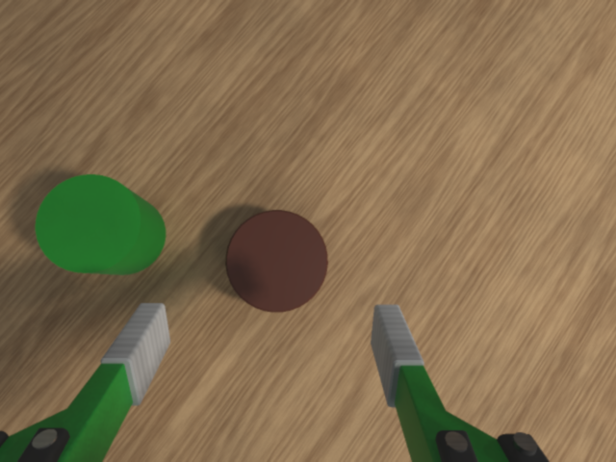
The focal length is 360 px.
Depth estimate for the spot at pixel 309,268, please. Reply in plain English. Answer: The distance from the camera to the spot at pixel 309,268 is 20.1 cm.
The spot at pixel 268,246 vs the spot at pixel 462,226, which is nearer the lens? Reply in plain English. Answer: Comparing how far the spot at pixel 268,246 and the spot at pixel 462,226 are from the camera, the nearer is the spot at pixel 268,246.
Depth to the cylinder seen at 276,261, please. Reply in plain English. Answer: The cylinder seen at 276,261 lies at roughly 20.0 cm from the camera.
If you stretched a string from the spot at pixel 462,226 straight to the cylinder seen at 276,261, how long would it be? Reply in plain English. Answer: The direct distance between the spot at pixel 462,226 and the cylinder seen at 276,261 works out to 12.9 cm.
The spot at pixel 57,411: more than 11 cm from the lens or not? Answer yes or no. Answer: yes
Determine the distance from the spot at pixel 221,321 to the spot at pixel 57,411. Reply in plain English. Answer: Going straight from the spot at pixel 221,321 to the spot at pixel 57,411 covers 10.2 cm.
How much is the distance from the spot at pixel 309,268 to the spot at pixel 192,352? Reply in plain English. Answer: The estimated distance from the spot at pixel 192,352 to the spot at pixel 309,268 is 8.6 cm.
